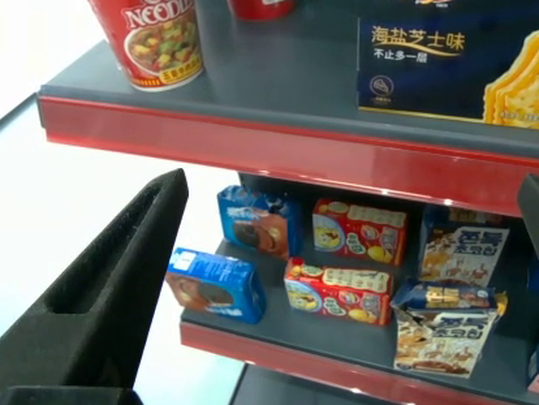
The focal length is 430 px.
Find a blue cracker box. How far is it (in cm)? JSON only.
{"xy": [212, 280], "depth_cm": 59.9}
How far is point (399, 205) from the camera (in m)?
0.670
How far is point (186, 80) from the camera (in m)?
0.362
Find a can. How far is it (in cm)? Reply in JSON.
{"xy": [141, 0], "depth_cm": 30.2}
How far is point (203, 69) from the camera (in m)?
0.377
